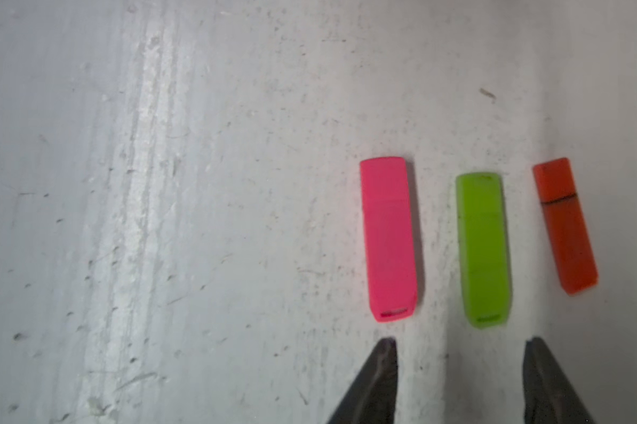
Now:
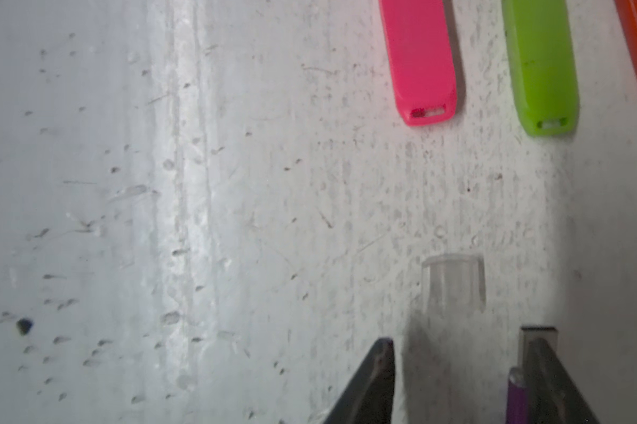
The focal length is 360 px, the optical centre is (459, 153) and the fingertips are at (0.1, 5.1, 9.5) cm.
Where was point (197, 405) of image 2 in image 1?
out of view
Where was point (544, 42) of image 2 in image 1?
[486, 255]
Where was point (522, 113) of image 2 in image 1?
[467, 308]
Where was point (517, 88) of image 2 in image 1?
[464, 289]
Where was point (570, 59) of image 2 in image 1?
[506, 269]
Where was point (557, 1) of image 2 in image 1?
[498, 221]
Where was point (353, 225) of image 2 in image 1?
[325, 401]
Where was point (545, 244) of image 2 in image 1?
[480, 412]
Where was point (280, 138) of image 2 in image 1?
[273, 329]
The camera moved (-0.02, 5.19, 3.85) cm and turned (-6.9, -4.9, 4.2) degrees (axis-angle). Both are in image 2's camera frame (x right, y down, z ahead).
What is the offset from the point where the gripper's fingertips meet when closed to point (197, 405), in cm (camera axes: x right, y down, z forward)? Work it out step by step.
In image 1: out of view, so can't triangulate
Depth ≈ 9.8 cm
Right of the camera ≈ -7.2 cm
Down from the camera ≈ 6.4 cm
From the fingertips = (right, down, depth) − fingertips = (-7.2, 6.4, 9.8) − (0.1, 5.1, 9.5) = (-7.3, 1.3, 0.3) cm
If I closed now, would that point be between the fingertips? no
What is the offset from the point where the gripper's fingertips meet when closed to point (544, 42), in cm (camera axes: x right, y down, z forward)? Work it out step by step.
In image 1: (486, 255)
Lens distortion: small, but non-square pixels can throw off triangulation
Depth ≈ 11.1 cm
Right of the camera ≈ 2.6 cm
Down from the camera ≈ -3.2 cm
From the fingertips = (right, down, depth) − fingertips = (2.6, -3.2, 11.1) − (0.1, 5.1, 9.5) = (2.5, -8.3, 1.6) cm
If I closed now, would that point be between the fingertips? no
